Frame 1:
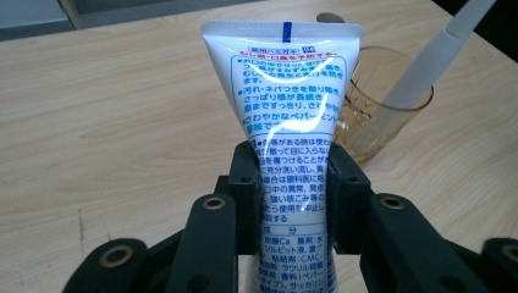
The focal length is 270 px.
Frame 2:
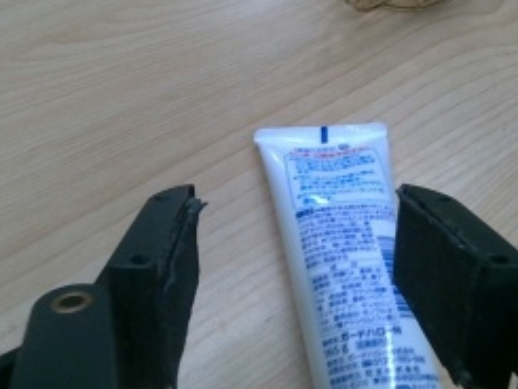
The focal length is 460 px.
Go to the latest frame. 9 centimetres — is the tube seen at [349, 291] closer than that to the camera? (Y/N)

N

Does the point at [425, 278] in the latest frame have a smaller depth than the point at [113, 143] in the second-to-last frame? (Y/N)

Y

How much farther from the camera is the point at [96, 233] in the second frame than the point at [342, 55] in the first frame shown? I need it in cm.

10.3 centimetres

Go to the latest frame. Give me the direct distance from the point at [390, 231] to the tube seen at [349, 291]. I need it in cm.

3.1 centimetres

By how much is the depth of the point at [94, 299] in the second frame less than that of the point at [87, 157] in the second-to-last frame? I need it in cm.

19.2 centimetres

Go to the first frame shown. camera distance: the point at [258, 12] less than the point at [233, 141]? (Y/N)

N

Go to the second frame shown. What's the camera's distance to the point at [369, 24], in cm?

25.6 centimetres

